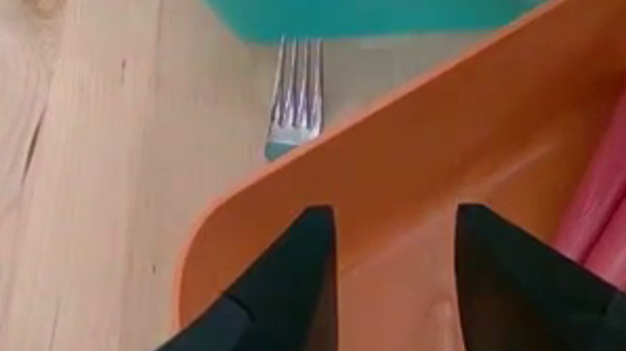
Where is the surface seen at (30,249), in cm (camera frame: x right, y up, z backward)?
(-11.6, -3.0, -28.3)

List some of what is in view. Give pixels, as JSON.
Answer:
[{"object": "orange bin", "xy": [280, 211]}]

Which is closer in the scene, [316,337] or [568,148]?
[316,337]

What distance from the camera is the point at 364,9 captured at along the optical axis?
10.60 inches

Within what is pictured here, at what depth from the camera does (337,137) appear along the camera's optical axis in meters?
0.20

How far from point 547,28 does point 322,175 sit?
0.08 metres

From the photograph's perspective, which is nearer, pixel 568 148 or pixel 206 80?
pixel 568 148

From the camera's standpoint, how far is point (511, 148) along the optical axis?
0.839ft

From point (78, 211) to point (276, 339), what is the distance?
0.24 meters

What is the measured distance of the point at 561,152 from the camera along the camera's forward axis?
25.7 centimetres

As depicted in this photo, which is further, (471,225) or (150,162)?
(150,162)

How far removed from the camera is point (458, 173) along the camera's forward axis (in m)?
0.26

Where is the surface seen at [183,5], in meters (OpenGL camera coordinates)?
(-0.060, 0.080, -0.315)

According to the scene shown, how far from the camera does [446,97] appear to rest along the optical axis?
0.21 meters

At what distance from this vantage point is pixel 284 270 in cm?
8.1

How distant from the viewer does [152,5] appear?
31.7cm

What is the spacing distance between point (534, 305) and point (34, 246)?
0.826 ft

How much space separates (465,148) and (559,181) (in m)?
0.04
